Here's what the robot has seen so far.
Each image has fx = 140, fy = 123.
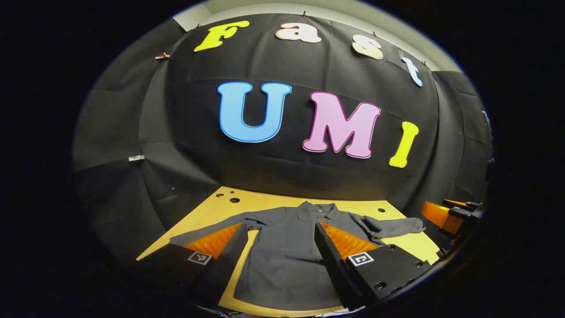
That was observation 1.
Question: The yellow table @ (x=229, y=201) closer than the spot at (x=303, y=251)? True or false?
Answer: false

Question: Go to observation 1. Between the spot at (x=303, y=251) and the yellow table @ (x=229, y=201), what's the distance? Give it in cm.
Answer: 45.5 centimeters

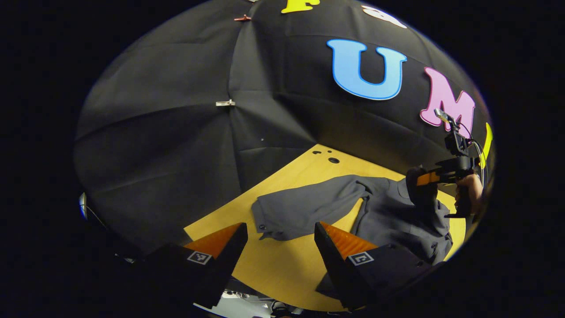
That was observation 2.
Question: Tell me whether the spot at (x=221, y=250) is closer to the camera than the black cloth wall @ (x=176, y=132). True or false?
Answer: true

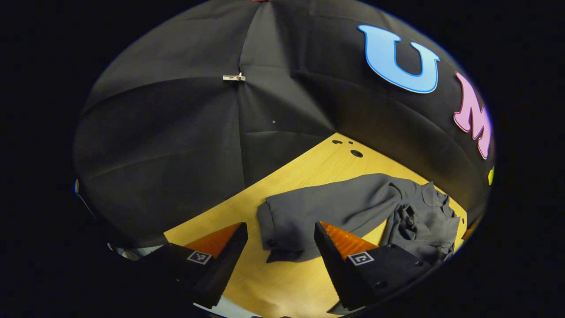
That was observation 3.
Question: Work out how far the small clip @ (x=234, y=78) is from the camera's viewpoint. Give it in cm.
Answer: 44.4 centimeters

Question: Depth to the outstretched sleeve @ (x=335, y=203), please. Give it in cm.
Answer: 26.9 centimeters

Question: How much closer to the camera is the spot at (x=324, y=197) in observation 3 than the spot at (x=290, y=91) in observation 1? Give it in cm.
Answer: 25.3 centimeters

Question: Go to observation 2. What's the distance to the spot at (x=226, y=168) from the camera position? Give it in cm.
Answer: 69.5 centimeters

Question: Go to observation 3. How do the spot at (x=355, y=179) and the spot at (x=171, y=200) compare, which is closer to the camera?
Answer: the spot at (x=355, y=179)

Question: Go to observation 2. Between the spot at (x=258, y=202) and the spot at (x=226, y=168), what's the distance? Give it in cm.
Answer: 42.8 centimeters

